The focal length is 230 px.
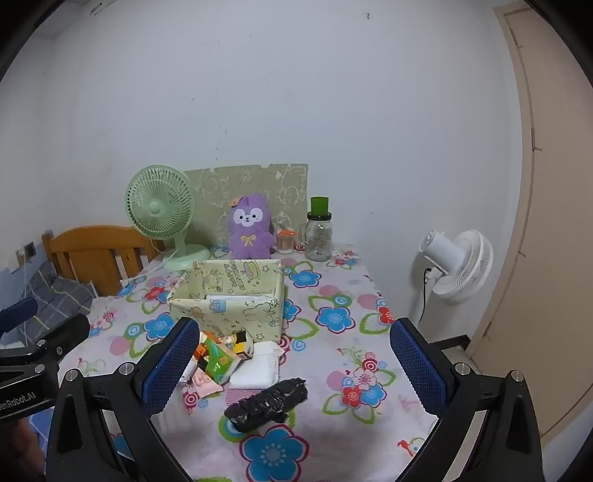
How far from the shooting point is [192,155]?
26.69 inches

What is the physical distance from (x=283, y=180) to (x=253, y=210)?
0.146 m

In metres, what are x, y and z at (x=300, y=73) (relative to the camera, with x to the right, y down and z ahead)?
(0.017, -0.588, 0.576)

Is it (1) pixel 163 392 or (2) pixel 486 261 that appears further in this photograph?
(2) pixel 486 261

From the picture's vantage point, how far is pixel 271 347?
1.152ft

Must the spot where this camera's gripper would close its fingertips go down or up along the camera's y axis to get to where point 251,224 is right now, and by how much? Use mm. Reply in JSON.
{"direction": "up", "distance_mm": 127}

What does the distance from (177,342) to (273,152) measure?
709 mm

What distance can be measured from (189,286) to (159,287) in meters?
0.204

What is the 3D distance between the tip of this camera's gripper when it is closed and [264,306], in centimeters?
22.6

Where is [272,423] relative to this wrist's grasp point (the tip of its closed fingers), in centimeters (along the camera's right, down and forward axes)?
(-3.2, 19.2, 11.5)

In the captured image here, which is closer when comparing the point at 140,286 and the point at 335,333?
the point at 335,333

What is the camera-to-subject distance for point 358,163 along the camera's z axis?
707mm

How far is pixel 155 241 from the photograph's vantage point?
2.463ft

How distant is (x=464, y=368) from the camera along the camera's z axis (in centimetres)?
6.0

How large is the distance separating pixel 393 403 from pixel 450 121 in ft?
3.080

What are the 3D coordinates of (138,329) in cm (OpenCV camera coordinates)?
(-34.3, 16.5, 39.4)

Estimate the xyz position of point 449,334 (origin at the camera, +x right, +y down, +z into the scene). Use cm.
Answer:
(92.3, 47.9, 107.6)

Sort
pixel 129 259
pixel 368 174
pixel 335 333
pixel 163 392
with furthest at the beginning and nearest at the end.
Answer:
pixel 129 259 → pixel 368 174 → pixel 335 333 → pixel 163 392

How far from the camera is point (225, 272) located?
0.486 m

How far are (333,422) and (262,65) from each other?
3.012ft

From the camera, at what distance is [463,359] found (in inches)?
40.59

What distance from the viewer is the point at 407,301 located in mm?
941

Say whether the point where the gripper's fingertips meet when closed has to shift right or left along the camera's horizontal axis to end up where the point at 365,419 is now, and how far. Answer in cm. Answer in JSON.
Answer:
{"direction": "right", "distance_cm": 9.5}

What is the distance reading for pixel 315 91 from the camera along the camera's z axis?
1.984ft

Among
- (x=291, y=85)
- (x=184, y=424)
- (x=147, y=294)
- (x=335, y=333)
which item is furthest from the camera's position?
(x=291, y=85)

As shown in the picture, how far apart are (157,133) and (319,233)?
2.231 ft

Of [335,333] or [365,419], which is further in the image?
[335,333]
